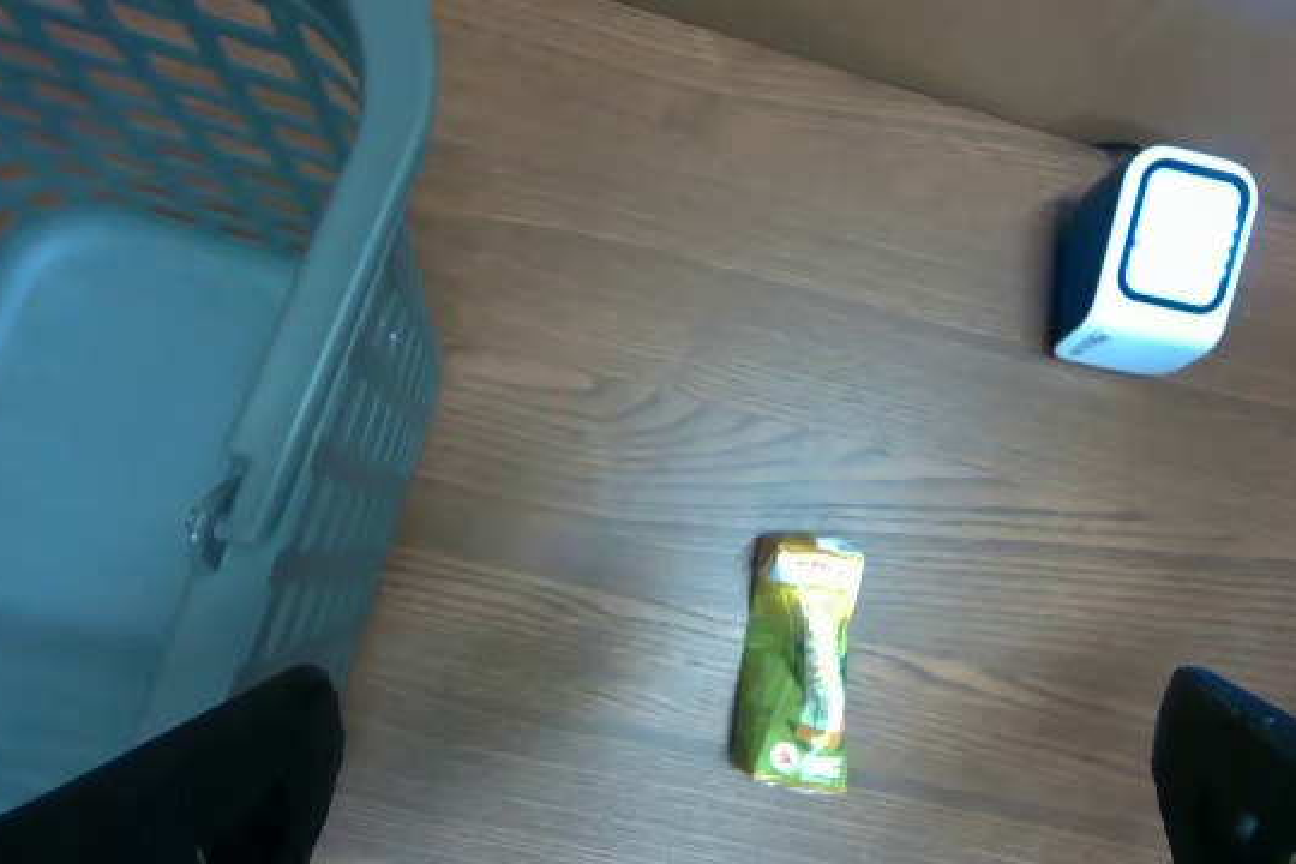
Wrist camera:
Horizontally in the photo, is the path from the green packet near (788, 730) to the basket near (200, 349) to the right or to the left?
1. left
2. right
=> 1
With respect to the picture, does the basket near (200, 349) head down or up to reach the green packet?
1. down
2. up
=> 1
